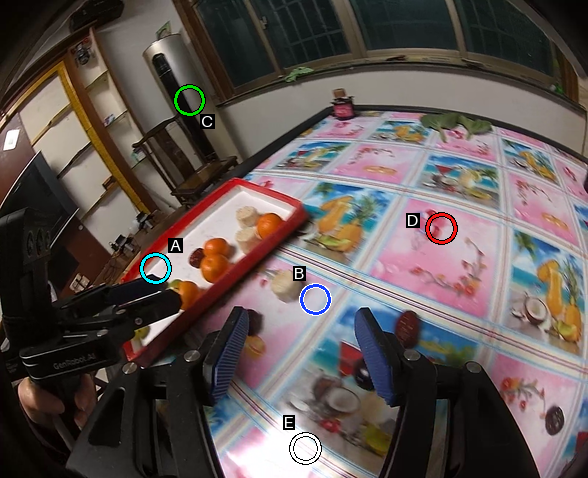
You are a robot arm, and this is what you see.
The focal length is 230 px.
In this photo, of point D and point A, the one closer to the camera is point D.
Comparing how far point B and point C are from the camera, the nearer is point B.
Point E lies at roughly 12.5 cm from the camera.
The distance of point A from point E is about 36.6 cm.
